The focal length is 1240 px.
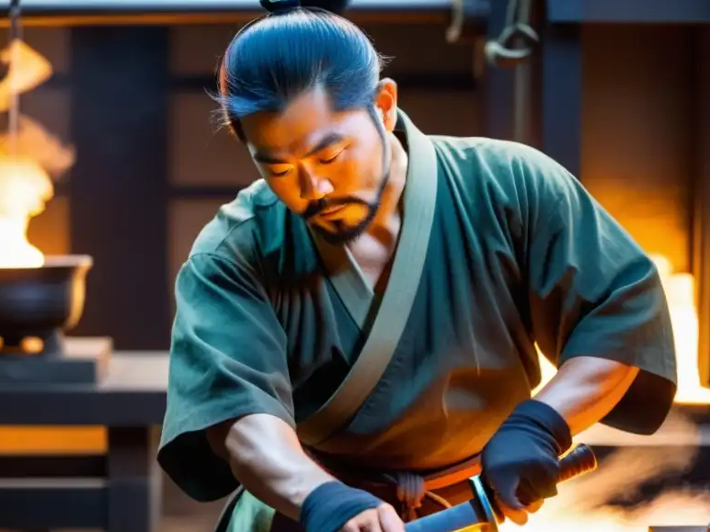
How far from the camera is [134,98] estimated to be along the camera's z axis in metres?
6.21

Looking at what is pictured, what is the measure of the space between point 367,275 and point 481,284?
23cm

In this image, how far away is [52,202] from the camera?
6.29 meters

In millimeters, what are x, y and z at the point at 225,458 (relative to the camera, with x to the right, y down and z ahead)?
(-239, 356, 2289)

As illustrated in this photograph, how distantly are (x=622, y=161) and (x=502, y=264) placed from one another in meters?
2.82

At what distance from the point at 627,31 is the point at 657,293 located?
115 inches

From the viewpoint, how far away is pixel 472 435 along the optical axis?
8.38ft

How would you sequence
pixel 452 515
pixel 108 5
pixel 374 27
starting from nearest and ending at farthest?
pixel 452 515 → pixel 108 5 → pixel 374 27

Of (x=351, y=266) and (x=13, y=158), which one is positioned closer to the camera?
(x=351, y=266)

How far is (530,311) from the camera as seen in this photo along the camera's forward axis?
8.16 ft

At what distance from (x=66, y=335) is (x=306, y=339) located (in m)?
4.12

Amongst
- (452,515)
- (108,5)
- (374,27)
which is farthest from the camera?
(374,27)

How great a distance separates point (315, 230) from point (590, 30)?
10.1ft

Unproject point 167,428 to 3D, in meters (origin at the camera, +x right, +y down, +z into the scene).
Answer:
(-0.35, 0.30, 2.32)

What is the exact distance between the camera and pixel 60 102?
628 centimetres

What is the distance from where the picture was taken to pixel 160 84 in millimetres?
6187

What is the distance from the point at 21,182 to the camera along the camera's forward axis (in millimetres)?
4735

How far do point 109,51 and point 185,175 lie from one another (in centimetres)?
71

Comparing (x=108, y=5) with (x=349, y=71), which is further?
(x=108, y=5)

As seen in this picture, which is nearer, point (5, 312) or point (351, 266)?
point (351, 266)

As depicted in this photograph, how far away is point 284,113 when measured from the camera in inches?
84.8

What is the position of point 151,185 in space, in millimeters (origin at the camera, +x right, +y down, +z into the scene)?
(-1017, -404, 6231)

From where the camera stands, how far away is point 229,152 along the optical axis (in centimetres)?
621
